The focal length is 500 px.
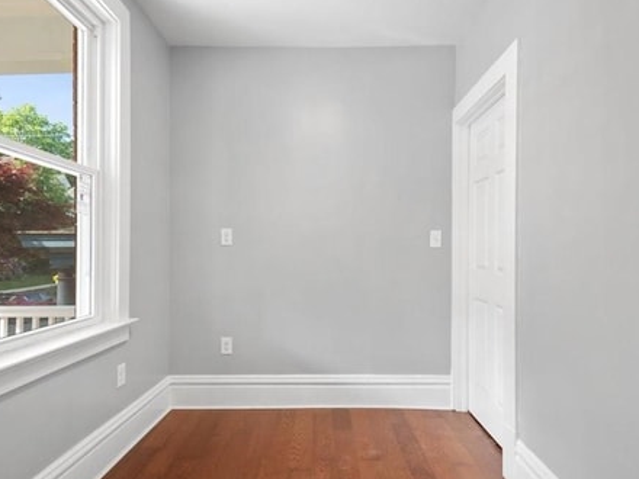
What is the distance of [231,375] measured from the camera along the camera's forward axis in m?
3.25

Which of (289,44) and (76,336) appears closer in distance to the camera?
(76,336)

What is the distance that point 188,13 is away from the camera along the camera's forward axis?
283cm

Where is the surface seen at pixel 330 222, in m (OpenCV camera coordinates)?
(0.07, -0.11, 3.27)

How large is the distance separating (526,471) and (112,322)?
1.95 m

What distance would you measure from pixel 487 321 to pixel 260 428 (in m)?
1.43

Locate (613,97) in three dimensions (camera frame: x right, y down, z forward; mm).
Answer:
(871, -420, 1506)

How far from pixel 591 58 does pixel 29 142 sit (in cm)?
203

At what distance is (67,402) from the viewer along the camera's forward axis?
1961mm

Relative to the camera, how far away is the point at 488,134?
9.29 feet

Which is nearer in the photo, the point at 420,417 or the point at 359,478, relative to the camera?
the point at 359,478

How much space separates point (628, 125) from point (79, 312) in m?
2.25

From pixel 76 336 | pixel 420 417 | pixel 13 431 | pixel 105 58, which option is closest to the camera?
pixel 13 431

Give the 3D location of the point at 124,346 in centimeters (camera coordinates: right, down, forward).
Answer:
(-100, 54, 250)

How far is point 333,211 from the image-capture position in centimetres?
327

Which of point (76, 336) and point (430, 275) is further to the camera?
point (430, 275)

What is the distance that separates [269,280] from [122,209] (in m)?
1.11

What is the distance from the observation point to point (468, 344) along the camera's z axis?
3.15m

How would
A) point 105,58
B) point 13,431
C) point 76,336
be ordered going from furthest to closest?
point 105,58 > point 76,336 > point 13,431

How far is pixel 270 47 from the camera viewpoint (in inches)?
129

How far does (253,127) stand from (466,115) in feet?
4.39

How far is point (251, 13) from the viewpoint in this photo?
2.83 meters

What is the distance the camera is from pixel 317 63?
3.28 metres
